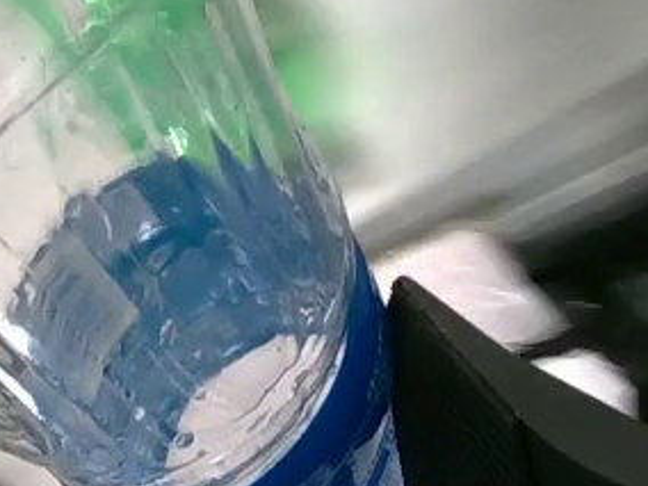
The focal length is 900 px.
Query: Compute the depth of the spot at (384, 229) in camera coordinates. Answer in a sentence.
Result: In this image, the depth of the spot at (384, 229) is roughly 38.2 centimeters.
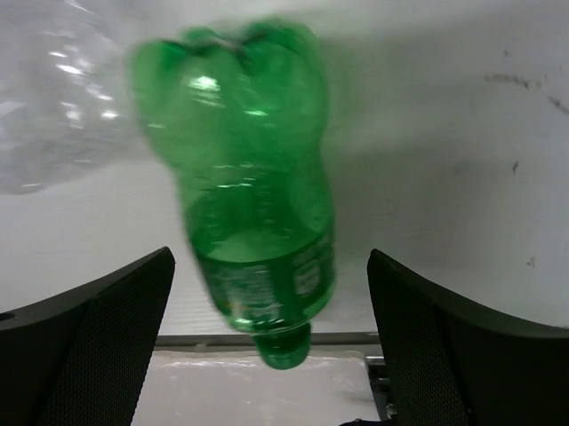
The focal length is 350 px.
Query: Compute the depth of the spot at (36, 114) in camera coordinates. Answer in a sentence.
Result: In this image, the depth of the spot at (36, 114) is roughly 17.1 centimeters.
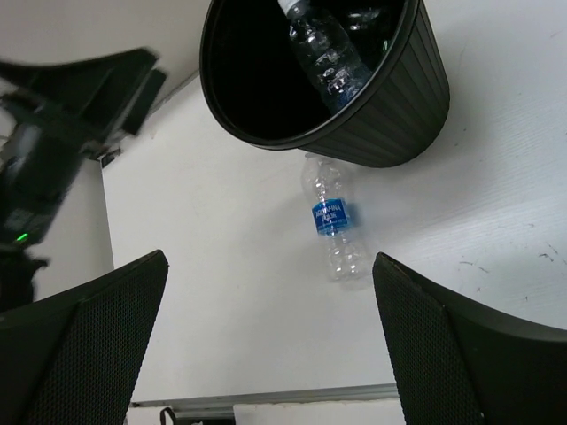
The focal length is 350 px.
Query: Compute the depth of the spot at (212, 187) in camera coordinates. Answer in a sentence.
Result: In this image, the depth of the spot at (212, 187) is roughly 75.5 centimeters.
